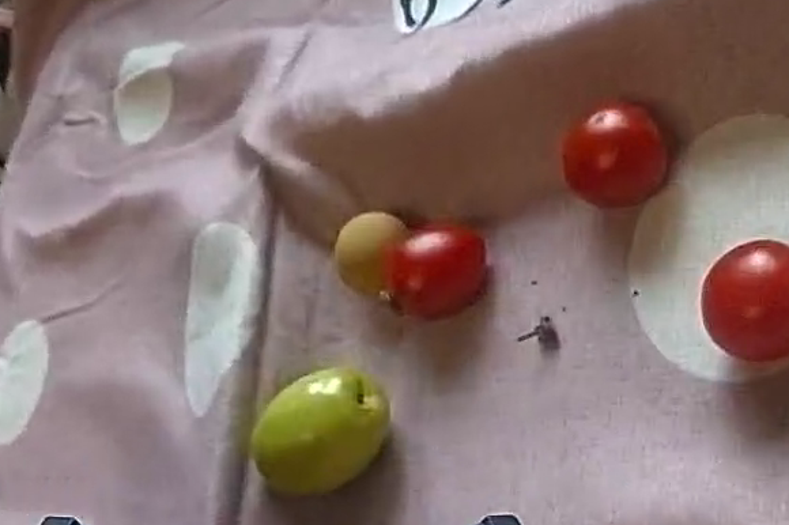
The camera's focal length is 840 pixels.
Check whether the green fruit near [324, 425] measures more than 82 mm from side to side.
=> No
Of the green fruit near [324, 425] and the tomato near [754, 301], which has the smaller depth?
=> The tomato
